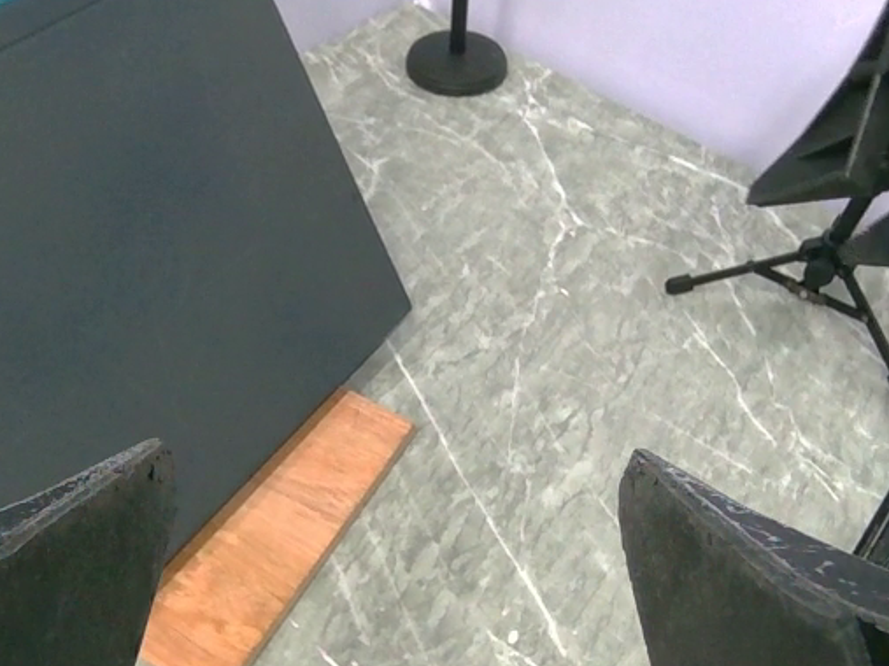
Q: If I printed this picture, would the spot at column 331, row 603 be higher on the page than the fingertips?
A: no
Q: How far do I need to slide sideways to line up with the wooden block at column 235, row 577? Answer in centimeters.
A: 11.3 centimeters to the left
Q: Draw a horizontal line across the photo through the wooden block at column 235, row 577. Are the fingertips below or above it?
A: above
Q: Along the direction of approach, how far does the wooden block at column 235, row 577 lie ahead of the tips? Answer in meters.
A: around 0.113 meters
